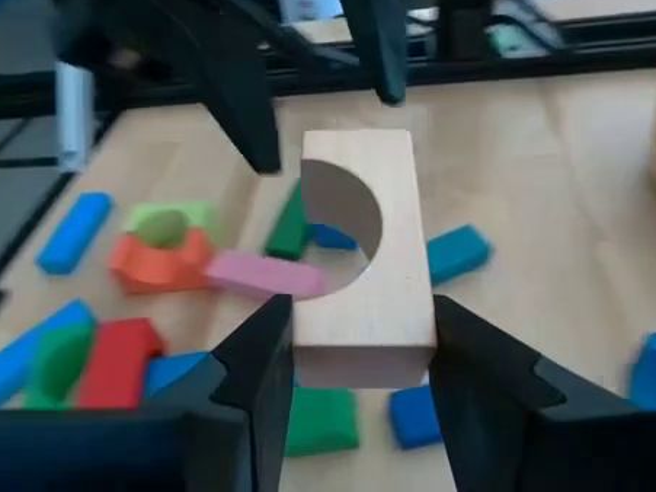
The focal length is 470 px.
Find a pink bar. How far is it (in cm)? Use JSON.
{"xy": [249, 274], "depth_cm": 29.8}
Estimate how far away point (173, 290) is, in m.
0.32
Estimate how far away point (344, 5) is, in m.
0.14
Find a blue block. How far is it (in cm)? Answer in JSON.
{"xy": [69, 243], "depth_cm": 34.9}
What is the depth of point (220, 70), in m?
0.17
